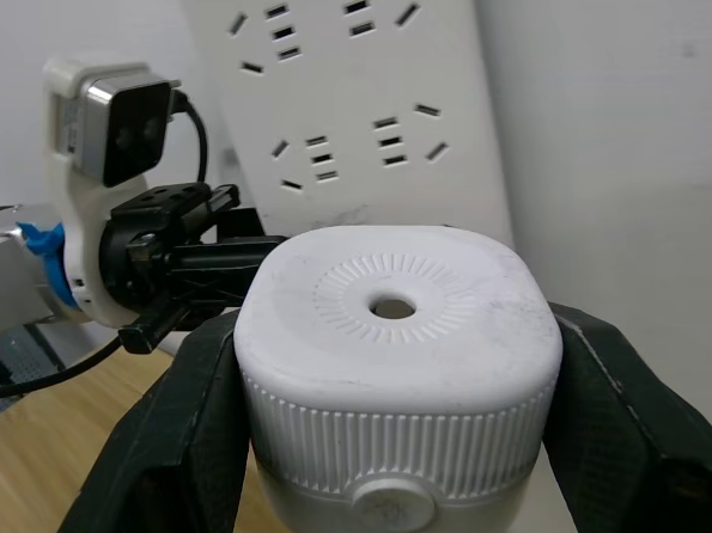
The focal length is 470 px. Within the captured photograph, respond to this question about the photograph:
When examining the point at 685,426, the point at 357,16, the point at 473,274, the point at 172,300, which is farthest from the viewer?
the point at 172,300

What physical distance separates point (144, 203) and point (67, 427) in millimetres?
468

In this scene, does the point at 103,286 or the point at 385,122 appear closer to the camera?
the point at 385,122

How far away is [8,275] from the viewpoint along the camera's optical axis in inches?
8.18

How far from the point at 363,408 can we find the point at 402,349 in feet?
0.04

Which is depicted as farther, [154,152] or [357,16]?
[154,152]

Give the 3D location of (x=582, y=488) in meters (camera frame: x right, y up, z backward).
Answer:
(0.035, -0.035, -0.072)

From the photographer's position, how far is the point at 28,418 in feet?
1.82

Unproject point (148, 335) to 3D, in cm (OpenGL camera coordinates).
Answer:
(-7.7, -2.6, -17.1)

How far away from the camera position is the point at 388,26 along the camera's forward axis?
130 mm

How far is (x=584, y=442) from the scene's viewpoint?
0.236 ft

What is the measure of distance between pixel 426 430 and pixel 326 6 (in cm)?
11.8

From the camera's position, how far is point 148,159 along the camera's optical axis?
0.20m

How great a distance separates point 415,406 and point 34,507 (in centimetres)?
56.3

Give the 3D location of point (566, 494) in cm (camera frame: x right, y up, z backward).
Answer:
(3.5, -3.8, -7.7)

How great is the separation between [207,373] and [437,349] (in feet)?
0.12

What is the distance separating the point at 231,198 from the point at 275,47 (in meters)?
0.10

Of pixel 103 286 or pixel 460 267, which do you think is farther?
pixel 103 286

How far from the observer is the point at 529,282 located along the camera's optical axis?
0.296ft

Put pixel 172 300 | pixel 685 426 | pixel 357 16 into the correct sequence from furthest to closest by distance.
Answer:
pixel 172 300, pixel 357 16, pixel 685 426

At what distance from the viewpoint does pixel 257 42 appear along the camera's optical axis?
0.14m

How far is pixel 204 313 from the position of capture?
187 millimetres

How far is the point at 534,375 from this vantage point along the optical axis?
0.227 ft
